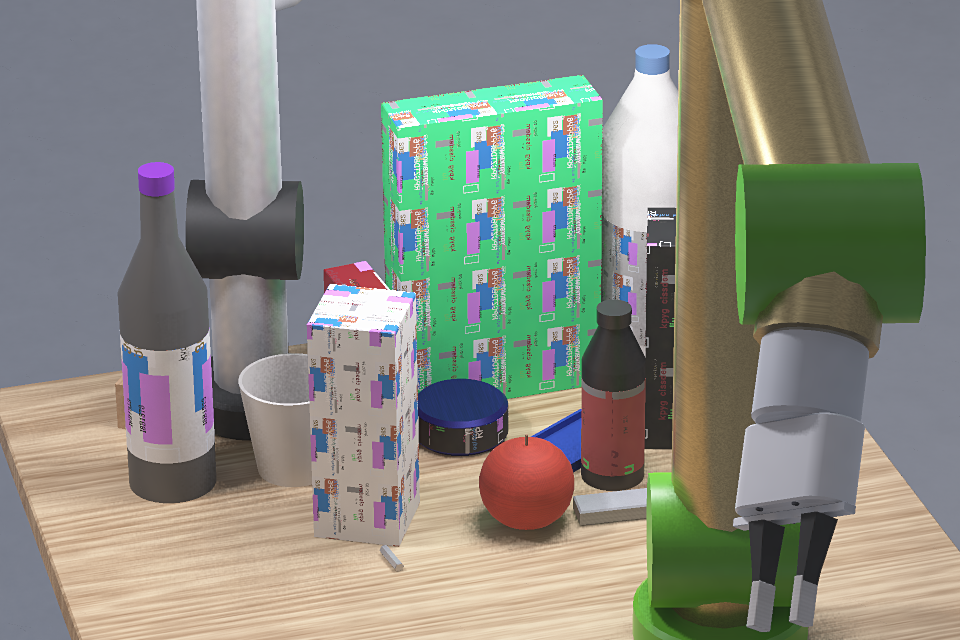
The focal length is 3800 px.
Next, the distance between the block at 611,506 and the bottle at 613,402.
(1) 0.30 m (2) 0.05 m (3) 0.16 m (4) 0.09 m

4

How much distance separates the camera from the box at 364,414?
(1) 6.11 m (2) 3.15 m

2

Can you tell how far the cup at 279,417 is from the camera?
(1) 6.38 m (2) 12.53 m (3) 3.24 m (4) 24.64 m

3

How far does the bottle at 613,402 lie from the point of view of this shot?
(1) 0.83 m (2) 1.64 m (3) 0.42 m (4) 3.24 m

4

